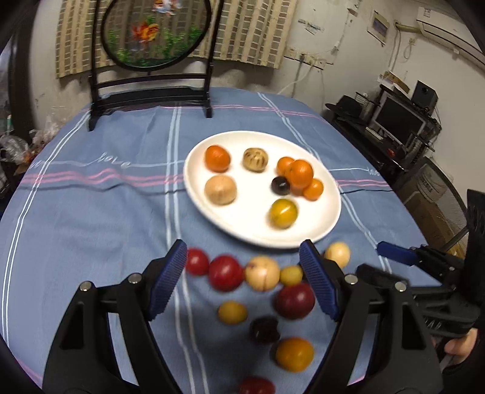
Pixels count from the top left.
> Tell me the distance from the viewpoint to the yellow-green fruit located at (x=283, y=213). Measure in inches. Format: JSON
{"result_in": 9.2}
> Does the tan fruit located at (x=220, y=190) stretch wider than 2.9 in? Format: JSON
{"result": false}
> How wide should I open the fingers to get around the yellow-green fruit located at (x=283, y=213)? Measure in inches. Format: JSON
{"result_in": 1.5}
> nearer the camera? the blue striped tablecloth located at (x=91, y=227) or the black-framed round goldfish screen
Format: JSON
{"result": "blue striped tablecloth"}
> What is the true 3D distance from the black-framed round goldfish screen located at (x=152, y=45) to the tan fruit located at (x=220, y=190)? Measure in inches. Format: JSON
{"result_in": 17.3}
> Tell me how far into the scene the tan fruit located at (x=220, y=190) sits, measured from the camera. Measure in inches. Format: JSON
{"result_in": 9.5}
